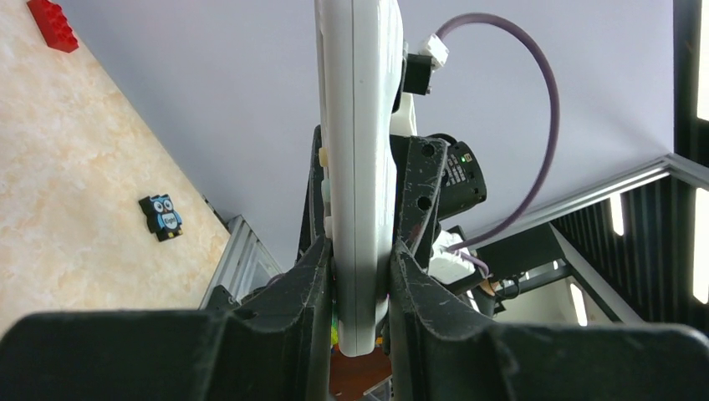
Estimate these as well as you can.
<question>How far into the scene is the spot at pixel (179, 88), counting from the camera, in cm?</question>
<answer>65.4 centimetres</answer>
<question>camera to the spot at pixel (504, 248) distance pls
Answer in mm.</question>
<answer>1011 millimetres</answer>
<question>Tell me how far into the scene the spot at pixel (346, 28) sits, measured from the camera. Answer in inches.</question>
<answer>3.3 inches</answer>
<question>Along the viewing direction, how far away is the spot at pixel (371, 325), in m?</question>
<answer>0.129 metres</answer>
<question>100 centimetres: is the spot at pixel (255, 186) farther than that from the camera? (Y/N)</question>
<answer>N</answer>
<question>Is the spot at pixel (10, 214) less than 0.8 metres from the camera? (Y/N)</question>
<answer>Y</answer>
